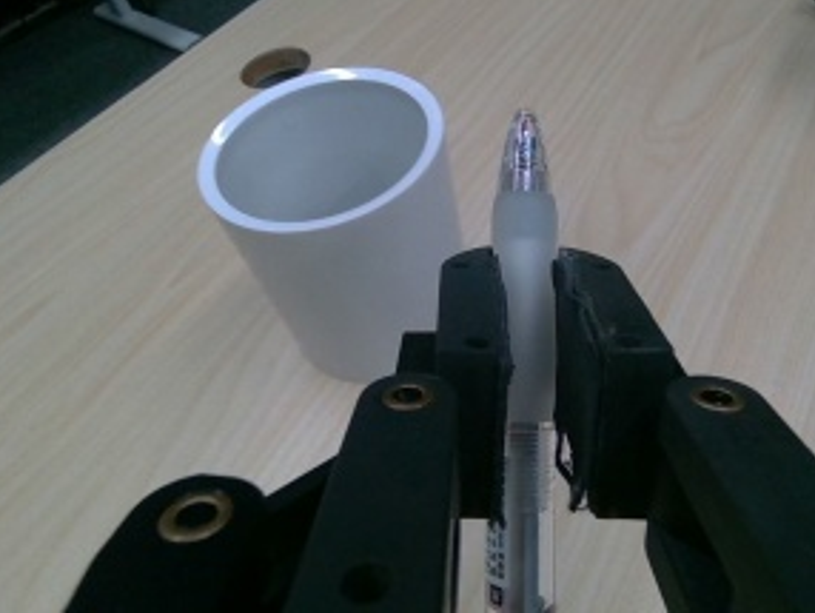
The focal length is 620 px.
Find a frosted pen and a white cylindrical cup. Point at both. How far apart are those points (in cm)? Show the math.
Frosted pen: at (522, 272), depth ~ 11.4 cm
White cylindrical cup: at (331, 220), depth ~ 19.1 cm
Difference in the image plane ~ 5.5 cm
Depth difference = 19.1 - 11.4 = 7.7 cm
Straight-line distance = sqrt(difference in the image plane**2 + depth difference**2) = sqrt(5.5**2 + 7.7**2) = 9.5 cm
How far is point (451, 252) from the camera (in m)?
0.24
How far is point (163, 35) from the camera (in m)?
1.78
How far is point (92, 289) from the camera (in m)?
0.32
